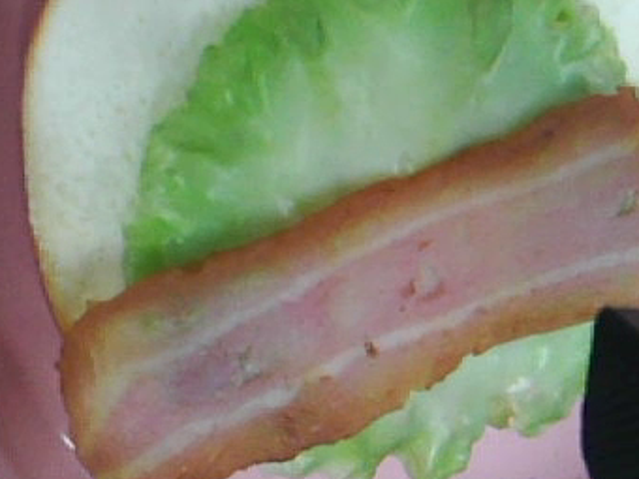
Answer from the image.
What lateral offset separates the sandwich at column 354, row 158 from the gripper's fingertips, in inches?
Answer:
Estimate: 0.6in to the right.
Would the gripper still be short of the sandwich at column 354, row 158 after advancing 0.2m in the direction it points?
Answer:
no
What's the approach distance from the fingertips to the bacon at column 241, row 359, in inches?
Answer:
The bacon at column 241, row 359: 1.8in.
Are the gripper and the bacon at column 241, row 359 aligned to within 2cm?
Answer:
no
